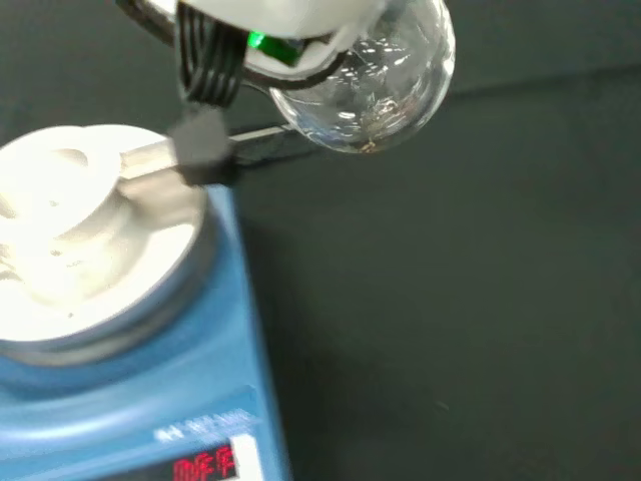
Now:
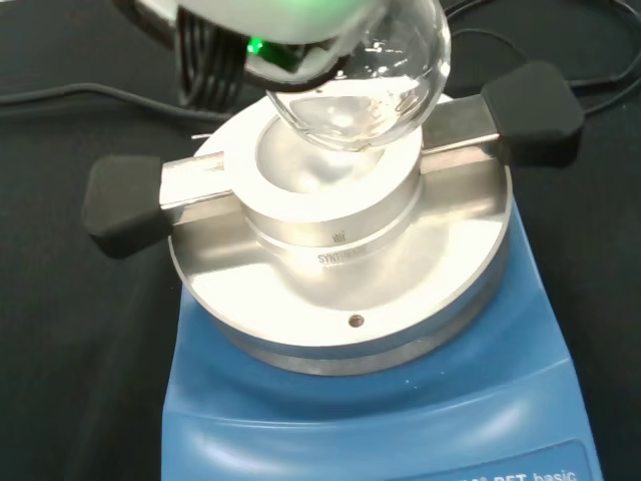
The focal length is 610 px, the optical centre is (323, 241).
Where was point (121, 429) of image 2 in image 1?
out of view
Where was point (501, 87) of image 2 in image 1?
[187, 127]
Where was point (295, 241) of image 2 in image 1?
[24, 259]
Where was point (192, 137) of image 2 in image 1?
hidden
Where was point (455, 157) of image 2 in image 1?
[150, 181]
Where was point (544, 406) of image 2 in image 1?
[227, 363]
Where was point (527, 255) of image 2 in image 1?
[237, 254]
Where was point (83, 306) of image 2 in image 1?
out of view
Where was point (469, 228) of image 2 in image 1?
[169, 236]
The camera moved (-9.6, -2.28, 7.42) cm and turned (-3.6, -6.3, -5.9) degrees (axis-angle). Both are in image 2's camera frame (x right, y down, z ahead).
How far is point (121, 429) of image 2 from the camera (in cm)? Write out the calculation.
Match in image 1: out of view, so can't triangulate
Estimated depth ≈ 30.0 cm
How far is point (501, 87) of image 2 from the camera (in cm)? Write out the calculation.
Match in image 1: (187, 127)
Lens distortion: small
Without the rotation = (187, 127) rotated by (3.6, 6.3, 5.9) degrees = (269, 79)
Parallax in x = 269 - 501 = -232 px
Pixels from centre = 269 - 323 = -54 px
Depth = (focal length × move right - pixels from centre × move ahead) / parallax = (610 × (-9.6) - (-54) × 7.42) / (-232) = (-5856 - (-400.68)) / (-232) = -5455.32 / (-232) = 23.5 cm
